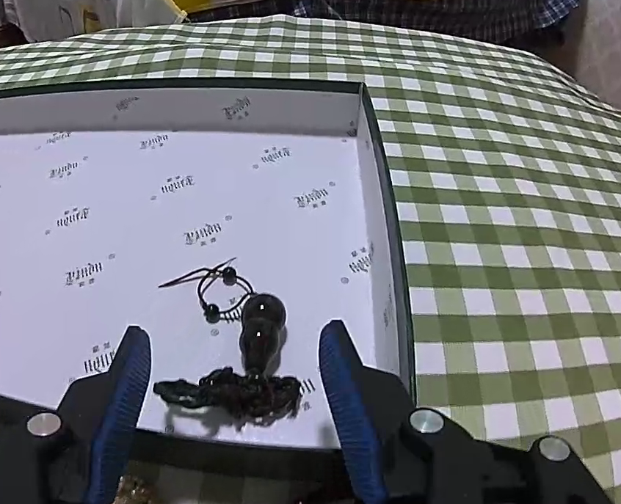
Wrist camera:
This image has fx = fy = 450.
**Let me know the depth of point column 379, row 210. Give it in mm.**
198 mm.

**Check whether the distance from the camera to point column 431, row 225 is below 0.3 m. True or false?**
True.

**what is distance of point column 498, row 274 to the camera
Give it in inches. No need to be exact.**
8 in.

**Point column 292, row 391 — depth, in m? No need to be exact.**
0.15 m.

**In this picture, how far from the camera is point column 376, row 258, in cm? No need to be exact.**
19 cm.

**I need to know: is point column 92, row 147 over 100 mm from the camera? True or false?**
True.

